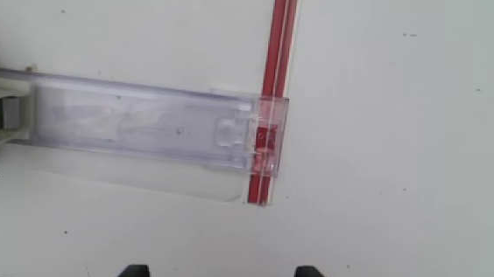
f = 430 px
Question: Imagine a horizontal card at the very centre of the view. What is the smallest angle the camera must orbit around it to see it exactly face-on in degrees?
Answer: 11

